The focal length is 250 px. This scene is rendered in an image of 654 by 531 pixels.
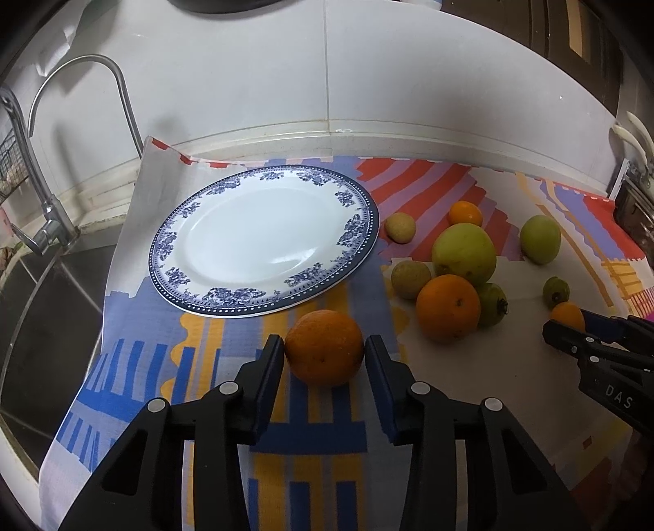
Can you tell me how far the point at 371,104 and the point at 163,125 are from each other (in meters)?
0.296

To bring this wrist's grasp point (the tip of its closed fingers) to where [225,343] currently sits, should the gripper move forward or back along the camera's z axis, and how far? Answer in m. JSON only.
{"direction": "forward", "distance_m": 0.019}

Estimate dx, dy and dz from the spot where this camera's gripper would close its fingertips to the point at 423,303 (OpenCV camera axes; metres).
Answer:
(0.057, -0.020, 0.005)

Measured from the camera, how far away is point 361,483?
93 mm

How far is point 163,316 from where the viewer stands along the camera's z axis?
0.163 meters

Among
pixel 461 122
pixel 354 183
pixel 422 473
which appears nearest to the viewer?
pixel 422 473

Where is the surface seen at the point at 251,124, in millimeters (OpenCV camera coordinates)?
(-98, -206, 283)

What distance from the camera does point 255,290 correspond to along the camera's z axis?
166 millimetres

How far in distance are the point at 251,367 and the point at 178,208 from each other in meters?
0.235

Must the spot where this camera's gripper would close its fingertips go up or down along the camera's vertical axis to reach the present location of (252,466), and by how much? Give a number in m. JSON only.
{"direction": "down", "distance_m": 0.063}

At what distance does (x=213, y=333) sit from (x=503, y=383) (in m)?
0.194

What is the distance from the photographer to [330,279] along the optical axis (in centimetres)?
16.4

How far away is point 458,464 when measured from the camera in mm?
93

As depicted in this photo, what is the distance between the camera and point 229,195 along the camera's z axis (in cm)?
26.3

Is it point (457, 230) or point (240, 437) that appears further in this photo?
point (457, 230)

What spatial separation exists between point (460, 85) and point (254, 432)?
406 millimetres

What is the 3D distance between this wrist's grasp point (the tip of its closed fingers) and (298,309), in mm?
39

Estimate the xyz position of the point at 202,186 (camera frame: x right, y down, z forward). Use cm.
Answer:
(-15.5, -11.6, 27.7)

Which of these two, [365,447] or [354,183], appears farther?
[354,183]

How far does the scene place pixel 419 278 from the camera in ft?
0.511

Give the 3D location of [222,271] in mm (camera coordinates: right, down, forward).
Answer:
(-80, -5, 188)

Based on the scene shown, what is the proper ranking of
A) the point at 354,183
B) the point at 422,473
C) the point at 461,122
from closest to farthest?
the point at 422,473 < the point at 354,183 < the point at 461,122

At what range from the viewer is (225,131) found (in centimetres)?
28.7

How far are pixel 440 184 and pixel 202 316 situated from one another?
30.2cm

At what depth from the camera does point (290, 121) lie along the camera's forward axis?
285mm

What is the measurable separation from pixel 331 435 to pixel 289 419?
0.024 meters

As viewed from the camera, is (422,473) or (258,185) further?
(258,185)
